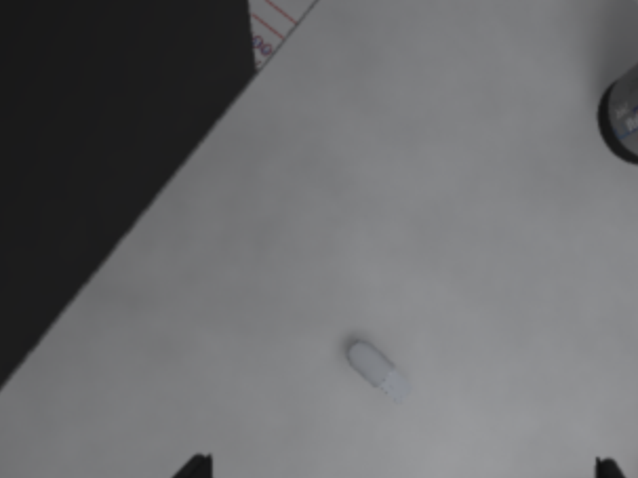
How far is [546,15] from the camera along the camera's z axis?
0.398m

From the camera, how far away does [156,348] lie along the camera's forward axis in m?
0.360

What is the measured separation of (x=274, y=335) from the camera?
0.363 metres

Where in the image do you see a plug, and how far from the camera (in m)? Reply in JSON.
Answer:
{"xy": [377, 369], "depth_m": 0.350}

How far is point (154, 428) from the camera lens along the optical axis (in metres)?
0.354

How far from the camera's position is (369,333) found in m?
0.366

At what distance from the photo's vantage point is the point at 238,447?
0.354 m

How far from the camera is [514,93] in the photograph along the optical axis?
0.390 m
